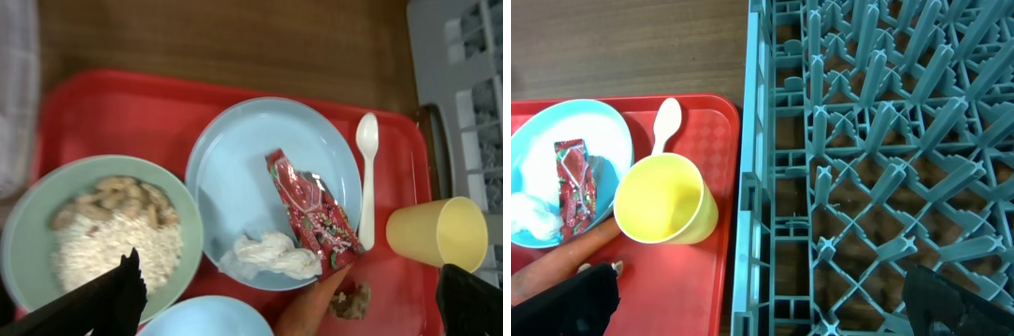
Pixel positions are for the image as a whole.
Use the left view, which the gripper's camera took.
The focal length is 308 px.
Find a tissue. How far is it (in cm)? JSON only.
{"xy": [267, 258], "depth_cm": 26.1}
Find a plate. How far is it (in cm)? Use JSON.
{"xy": [225, 171], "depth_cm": 29.4}
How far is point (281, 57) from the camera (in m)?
0.34
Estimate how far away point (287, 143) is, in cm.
32.5
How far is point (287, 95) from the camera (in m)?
0.34
